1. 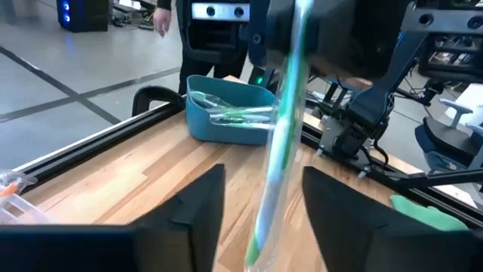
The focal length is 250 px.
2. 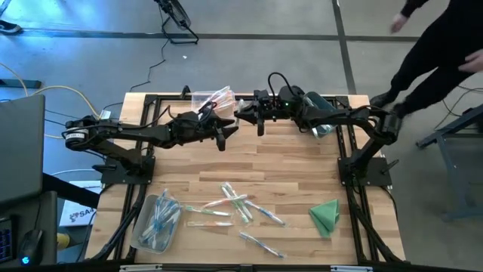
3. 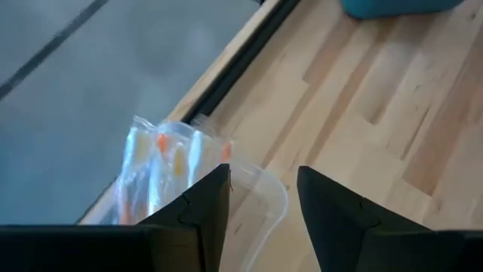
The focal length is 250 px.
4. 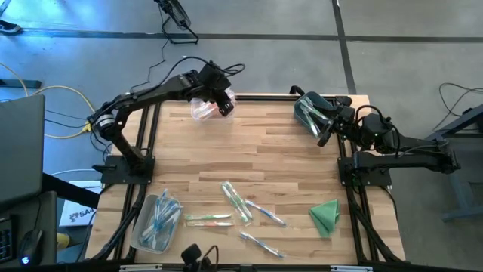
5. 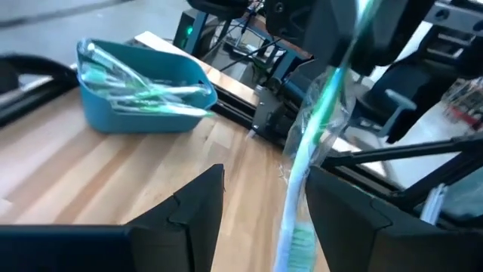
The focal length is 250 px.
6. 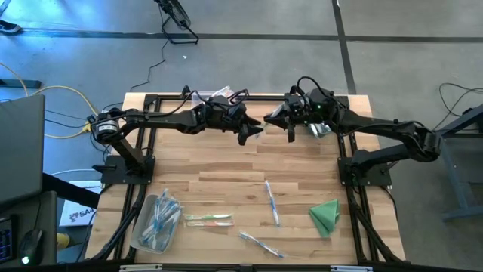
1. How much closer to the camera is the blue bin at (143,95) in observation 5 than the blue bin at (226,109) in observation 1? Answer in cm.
11.3 cm
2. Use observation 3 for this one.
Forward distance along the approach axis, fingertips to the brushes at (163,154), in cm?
around 9.3 cm
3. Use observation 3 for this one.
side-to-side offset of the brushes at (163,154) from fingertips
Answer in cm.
left by 7.8 cm
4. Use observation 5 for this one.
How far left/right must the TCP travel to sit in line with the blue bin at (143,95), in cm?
left by 17.2 cm
